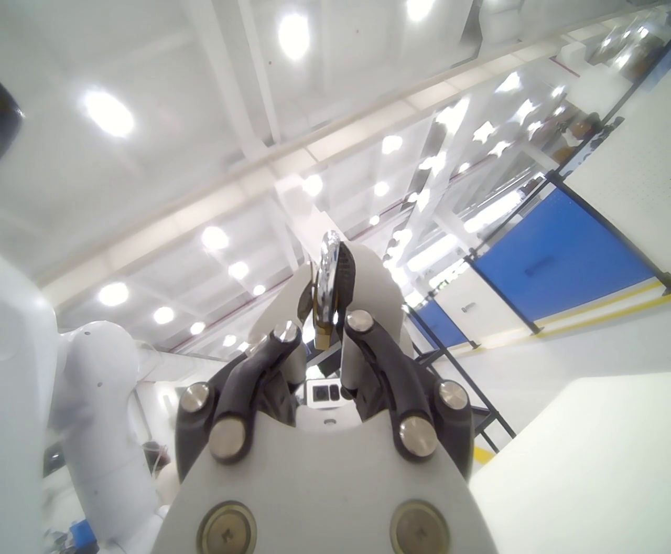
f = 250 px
Between the spot at pixel column 232, row 149 and the spot at pixel column 441, row 258, which is nearer the lens? -> the spot at pixel column 232, row 149
Which has the lower depth value, the spot at pixel column 339, row 13 or the spot at pixel column 445, row 60? -> the spot at pixel column 339, row 13
Find the distance between the spot at pixel column 307, row 163 and the camera. -> 3.81 metres
the spot at pixel column 421, row 246 or the spot at pixel column 512, row 292 nearer to camera -> the spot at pixel column 512, row 292
distance from the spot at pixel column 421, row 246 to the spot at pixel column 232, row 149? -> 5.12 metres
Please give distance of the spot at pixel column 339, row 13 from the spot at pixel column 307, row 163. -> 1.85 metres
